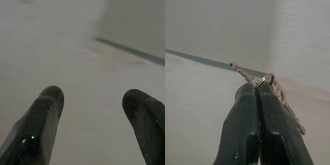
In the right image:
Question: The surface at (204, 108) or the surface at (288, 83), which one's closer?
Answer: the surface at (288, 83)

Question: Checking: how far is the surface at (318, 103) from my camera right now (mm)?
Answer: 186 mm

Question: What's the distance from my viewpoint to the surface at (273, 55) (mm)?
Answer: 193 mm

